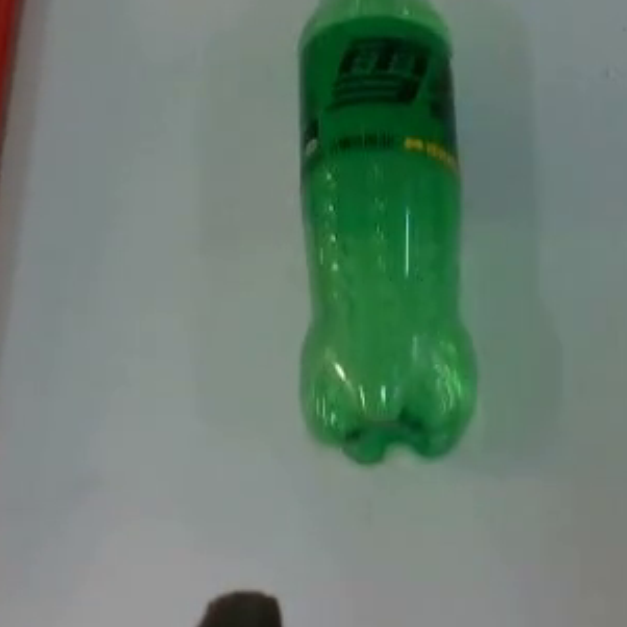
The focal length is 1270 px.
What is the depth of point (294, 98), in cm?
53.4
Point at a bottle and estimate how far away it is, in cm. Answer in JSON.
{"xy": [388, 350], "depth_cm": 42.0}
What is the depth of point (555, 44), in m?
0.53
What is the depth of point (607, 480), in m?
0.44
